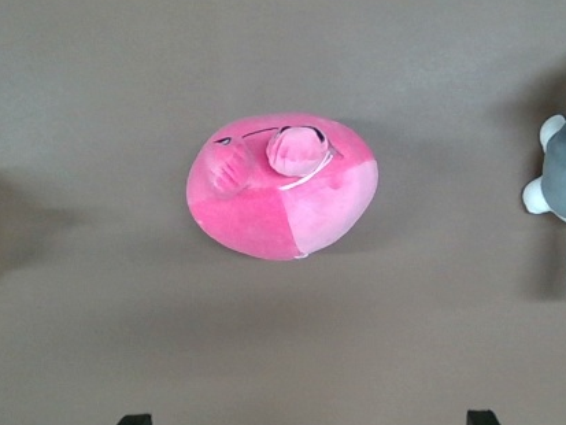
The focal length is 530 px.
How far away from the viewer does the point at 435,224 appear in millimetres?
602

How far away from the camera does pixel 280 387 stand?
0.651 metres

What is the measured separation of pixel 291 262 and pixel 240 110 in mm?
184

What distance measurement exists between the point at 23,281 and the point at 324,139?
17.16 inches

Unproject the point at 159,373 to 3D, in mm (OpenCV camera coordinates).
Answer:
(-150, 199, 668)

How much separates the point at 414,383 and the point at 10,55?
0.604 metres

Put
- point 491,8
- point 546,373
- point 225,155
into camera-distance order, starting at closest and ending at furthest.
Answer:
point 225,155 → point 491,8 → point 546,373

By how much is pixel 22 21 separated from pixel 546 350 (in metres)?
0.715

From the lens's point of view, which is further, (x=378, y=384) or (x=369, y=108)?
(x=378, y=384)

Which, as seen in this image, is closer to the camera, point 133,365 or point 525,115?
point 525,115

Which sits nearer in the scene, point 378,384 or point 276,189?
point 276,189

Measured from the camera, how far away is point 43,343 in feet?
2.236

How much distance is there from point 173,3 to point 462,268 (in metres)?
0.443

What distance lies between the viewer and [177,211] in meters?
0.638

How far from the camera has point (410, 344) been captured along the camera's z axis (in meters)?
0.624

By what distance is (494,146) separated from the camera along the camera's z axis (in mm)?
581

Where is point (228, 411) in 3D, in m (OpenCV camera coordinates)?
(-0.067, 0.249, 0.664)

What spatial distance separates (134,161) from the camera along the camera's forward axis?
0.637 m

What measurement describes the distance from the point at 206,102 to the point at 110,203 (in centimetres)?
16.5

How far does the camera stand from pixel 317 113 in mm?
603

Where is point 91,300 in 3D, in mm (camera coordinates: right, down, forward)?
(-229, 107, 666)

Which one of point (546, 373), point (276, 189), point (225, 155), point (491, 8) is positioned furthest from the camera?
point (546, 373)

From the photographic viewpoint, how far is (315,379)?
64.4 centimetres
